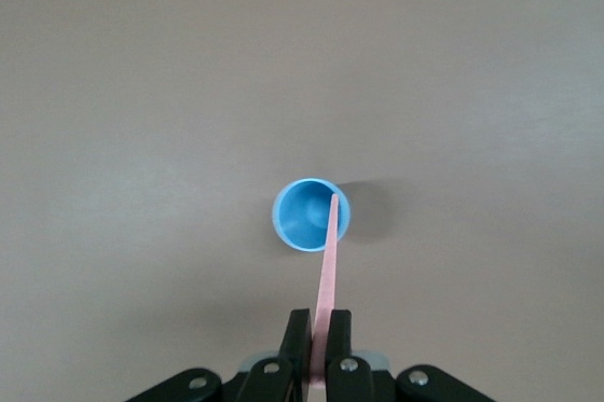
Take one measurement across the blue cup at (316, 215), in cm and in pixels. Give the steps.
Physical size ≈ 8.4 cm
Edge pixels: (273, 215), (349, 215)
Size in pixels = 349 − 273 = 76 px
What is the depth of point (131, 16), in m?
0.585
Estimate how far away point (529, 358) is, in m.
0.521
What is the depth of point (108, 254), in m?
0.588
